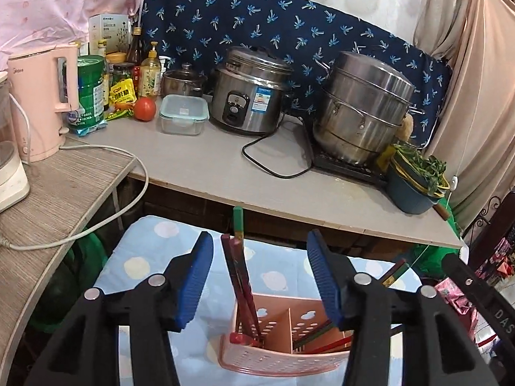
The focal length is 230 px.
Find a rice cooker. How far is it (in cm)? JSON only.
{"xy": [247, 91], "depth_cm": 64.9}
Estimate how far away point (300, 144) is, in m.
0.82
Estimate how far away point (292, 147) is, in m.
0.77
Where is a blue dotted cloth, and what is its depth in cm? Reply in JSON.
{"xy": [146, 269], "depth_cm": 33.1}
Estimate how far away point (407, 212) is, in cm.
63.1
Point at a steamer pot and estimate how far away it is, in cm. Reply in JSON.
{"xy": [360, 111], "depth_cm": 57.4}
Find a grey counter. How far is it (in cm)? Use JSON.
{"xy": [202, 162], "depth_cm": 56.2}
